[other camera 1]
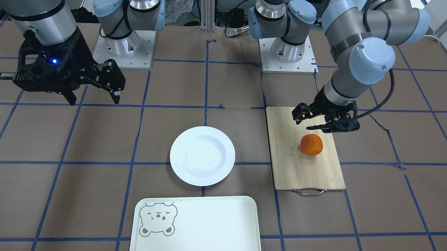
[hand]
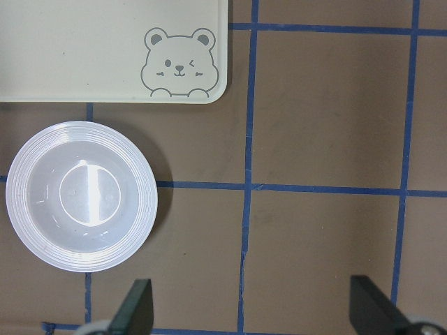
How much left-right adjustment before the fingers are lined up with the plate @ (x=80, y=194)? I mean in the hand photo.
left: 23.4 cm
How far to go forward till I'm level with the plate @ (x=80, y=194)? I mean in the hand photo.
33.6 cm
